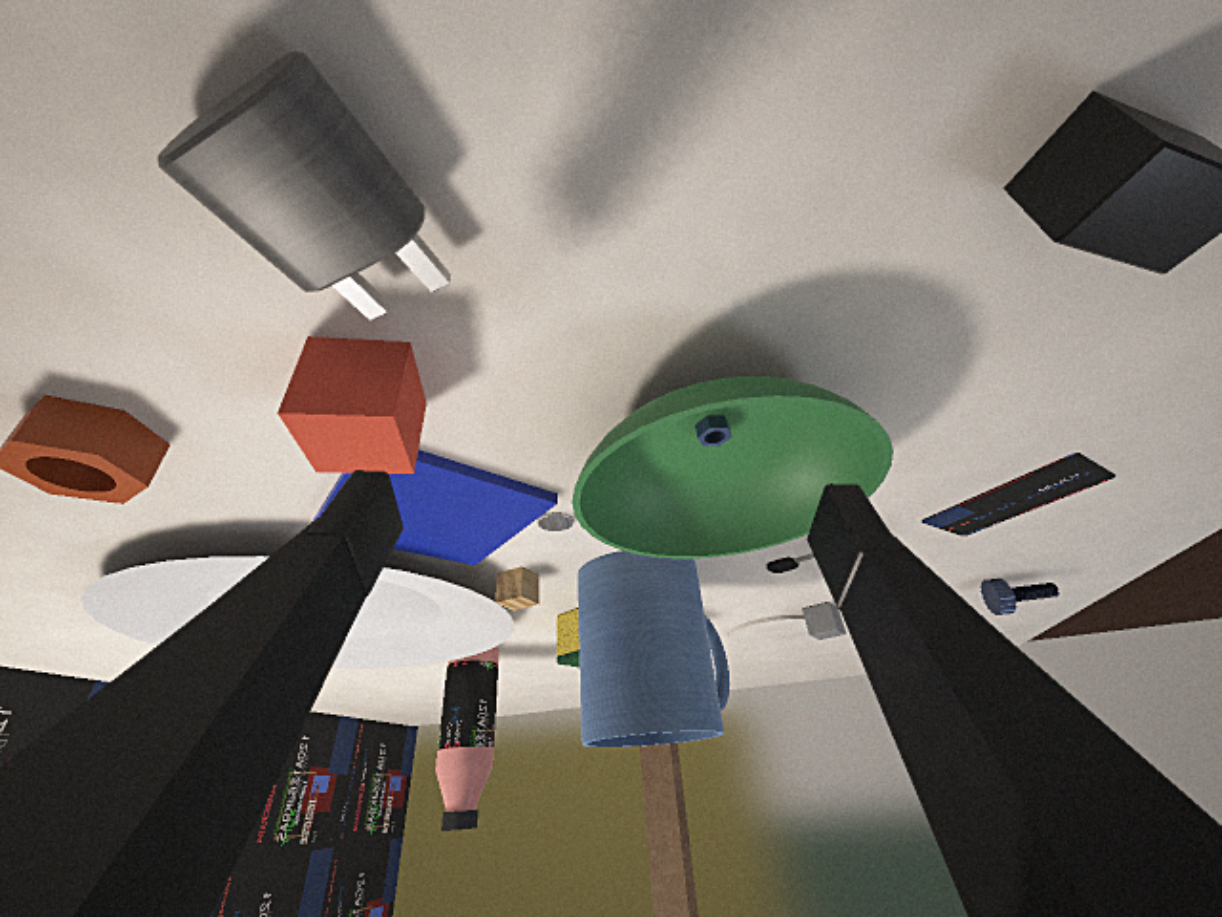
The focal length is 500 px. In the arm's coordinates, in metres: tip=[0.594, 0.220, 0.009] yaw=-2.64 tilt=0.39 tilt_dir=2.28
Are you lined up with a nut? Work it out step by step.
Nut: at (713, 425)
Where the gripper would land: (594, 328)
Offset right in the picture ≈ 0.048 m
Offset up in the picture ≈ -0.044 m
Picture right, in the arm's axes = (cos(yaw), sin(yaw)) = (cos(-2.64), sin(-2.64)) = (-0.877, -0.481)
Picture up, in the arm's axes = (-sin(yaw), cos(yaw)) = (0.481, -0.877)
Move = offset right × picture right + offset up × picture up = 0.048 × (-0.877, -0.481) + (-0.044) × (0.481, -0.877) = (-0.063, 0.015) m
New position = tip + move = (0.594, 0.220) + (-0.063, 0.015) = (0.531, 0.235) m
Distance to move = √((-0.063)² + 0.015²) = 0.065 m
Lined up (within 0.02 m)? 0.065 ≥ 0.02, so no
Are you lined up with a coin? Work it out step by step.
Coin: at (556, 522)
Where the gripper would land: (594, 328)
Offset right in the picture ≈ -0.022 m
Offset up in the picture ≈ -0.138 m
Picture right, in the arm's axes = (cos(yaw), sin(yaw)) = (cos(-2.64), sin(-2.64)) = (-0.877, -0.481)
Picture up, in the arm's axes = (-sin(yaw), cos(yaw)) = (0.481, -0.877)
Move = offset right × picture right + offset up × picture up = -0.022 × (-0.877, -0.481) + (-0.138) × (0.481, -0.877) = (-0.047, 0.132) m
New position = tip + move = (0.594, 0.220) + (-0.047, 0.132) = (0.547, 0.352) m
Distance to move = √((-0.047)² + 0.132²) = 0.140 m
Lined up (within 0.02 m)? 0.140 ≥ 0.02, so no
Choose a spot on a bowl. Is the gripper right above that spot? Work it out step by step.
Bowl: at (728, 482)
Where the gripper would land: (594, 328)
Offset right in the picture ≈ 0.066 m
Offset up in the picture ≈ -0.096 m
Picture right, in the arm's axes = (cos(yaw), sin(yaw)) = (cos(-2.64), sin(-2.64)) = (-0.877, -0.481)
Picture up, in the arm's axes = (-sin(yaw), cos(yaw)) = (0.481, -0.877)
Move = offset right × picture right + offset up × picture up = 0.066 × (-0.877, -0.481) + (-0.096) × (0.481, -0.877) = (-0.104, 0.052) m
New position = tip + move = (0.594, 0.220) + (-0.104, 0.052) = (0.490, 0.272) m
Distance to move = √((-0.104)² + 0.052²) = 0.116 m
Lined up (within 0.02 m)? 0.116 ≥ 0.02, so no
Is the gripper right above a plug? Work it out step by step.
Plug: at (304, 184)
Where the gripper would land: (594, 328)
Offset right in the picture ≈ -0.062 m
Offset up in the picture ≈ 0.060 m
Picture right, in the arm's axes = (cos(yaw), sin(yaw)) = (cos(-2.64), sin(-2.64)) = (-0.877, -0.481)
Picture up, in the arm's axes = (-sin(yaw), cos(yaw)) = (0.481, -0.877)
Move = offset right × picture right + offset up × picture up = -0.062 × (-0.877, -0.481) + 0.060 × (0.481, -0.877) = (0.083, -0.023) m
New position = tip + move = (0.594, 0.220) + (0.083, -0.023) = (0.677, 0.197) m
Distance to move = √(0.083² + (-0.023)²) = 0.086 m
Lined up (within 0.02 m)? 0.086 ≥ 0.02, so no
